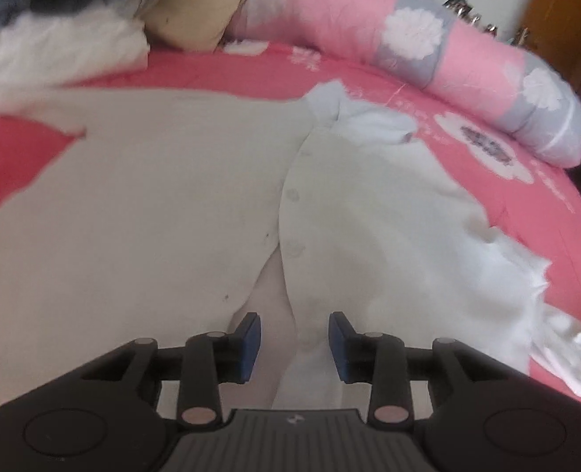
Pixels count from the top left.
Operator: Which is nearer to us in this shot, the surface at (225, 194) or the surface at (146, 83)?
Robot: That's the surface at (225, 194).
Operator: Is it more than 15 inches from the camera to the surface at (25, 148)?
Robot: No.
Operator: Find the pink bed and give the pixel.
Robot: (563, 213)
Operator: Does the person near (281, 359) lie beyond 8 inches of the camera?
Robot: I'd need a view that shows the person, and this one doesn't.
